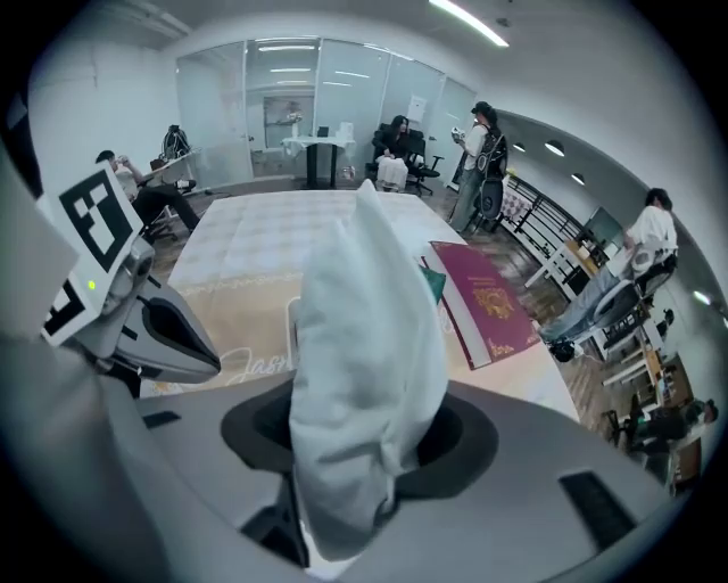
Query: So how far away from us is the spot at pixel x=495, y=377 in this picture in meters? Number only.
Result: 0.24
Query: So how far away from us is the spot at pixel x=519, y=256 in this picture in meters? Number only.
Result: 2.12
Query: So how far away from us is the spot at pixel x=304, y=154 in this picture in meters? Number only.
Result: 2.39
